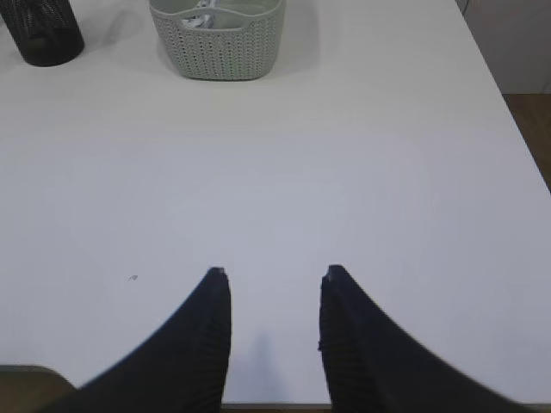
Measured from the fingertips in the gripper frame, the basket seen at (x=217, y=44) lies 5.5 centimetres left, 2.6 centimetres up and 40.0 centimetres forward.
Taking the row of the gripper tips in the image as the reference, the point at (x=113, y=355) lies below it.
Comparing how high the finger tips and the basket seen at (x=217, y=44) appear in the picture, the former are lower.
